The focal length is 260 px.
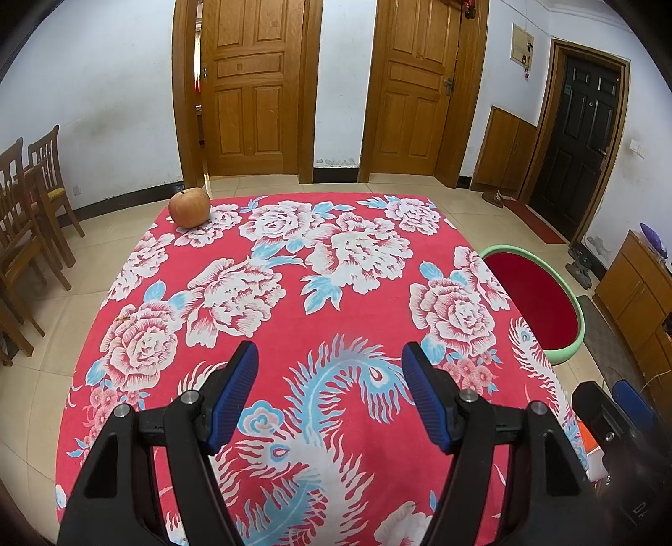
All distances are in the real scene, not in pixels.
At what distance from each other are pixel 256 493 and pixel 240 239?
0.316m

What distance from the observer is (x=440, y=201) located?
72.59 inches

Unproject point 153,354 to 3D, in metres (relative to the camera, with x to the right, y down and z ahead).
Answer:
(-0.179, 0.076, 0.204)

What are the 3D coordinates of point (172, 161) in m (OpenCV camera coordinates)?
(-1.157, -0.842, 1.465)

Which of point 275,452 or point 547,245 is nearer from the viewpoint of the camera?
point 275,452

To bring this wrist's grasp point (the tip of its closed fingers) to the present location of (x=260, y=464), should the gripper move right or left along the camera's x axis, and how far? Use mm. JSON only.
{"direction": "left", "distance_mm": 54}

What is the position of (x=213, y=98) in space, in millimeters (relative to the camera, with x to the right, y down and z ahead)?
(-925, -1385, 1477)

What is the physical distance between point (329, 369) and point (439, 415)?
161 mm

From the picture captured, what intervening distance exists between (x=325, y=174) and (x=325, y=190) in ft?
0.547

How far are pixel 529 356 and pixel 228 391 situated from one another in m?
0.312

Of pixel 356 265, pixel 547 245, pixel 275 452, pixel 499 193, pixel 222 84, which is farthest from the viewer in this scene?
pixel 499 193

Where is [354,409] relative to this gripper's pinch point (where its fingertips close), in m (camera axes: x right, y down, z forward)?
(0.018, 0.072, 0.060)

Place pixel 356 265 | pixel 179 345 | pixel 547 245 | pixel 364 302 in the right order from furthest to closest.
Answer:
pixel 547 245 > pixel 356 265 > pixel 364 302 > pixel 179 345

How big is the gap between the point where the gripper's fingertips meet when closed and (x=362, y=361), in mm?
107

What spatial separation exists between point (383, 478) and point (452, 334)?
0.166 m

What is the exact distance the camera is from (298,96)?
1.515 m

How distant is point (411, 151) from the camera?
2075 mm

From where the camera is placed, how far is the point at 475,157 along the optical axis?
6.395 ft

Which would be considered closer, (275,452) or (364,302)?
(275,452)

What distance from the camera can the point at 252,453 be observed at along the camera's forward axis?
6.09 inches

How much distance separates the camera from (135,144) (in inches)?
49.86

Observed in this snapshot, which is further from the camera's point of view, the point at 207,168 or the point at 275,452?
the point at 207,168

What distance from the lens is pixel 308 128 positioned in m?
1.570

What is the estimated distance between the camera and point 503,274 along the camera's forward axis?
1.432 feet

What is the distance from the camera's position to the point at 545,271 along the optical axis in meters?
0.380

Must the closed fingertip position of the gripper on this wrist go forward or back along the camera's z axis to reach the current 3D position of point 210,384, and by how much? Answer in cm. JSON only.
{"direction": "back", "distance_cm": 5.3}

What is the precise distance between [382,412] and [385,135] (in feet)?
7.212
